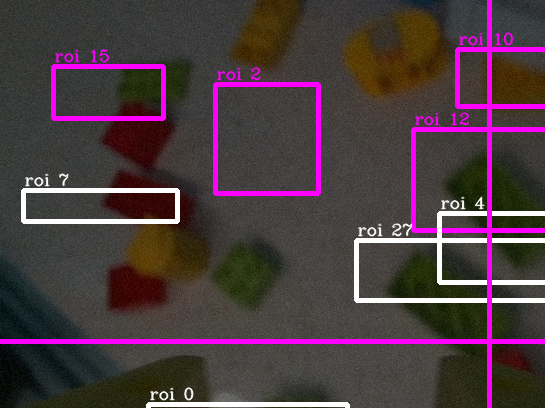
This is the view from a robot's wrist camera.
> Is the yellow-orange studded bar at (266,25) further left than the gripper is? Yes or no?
yes
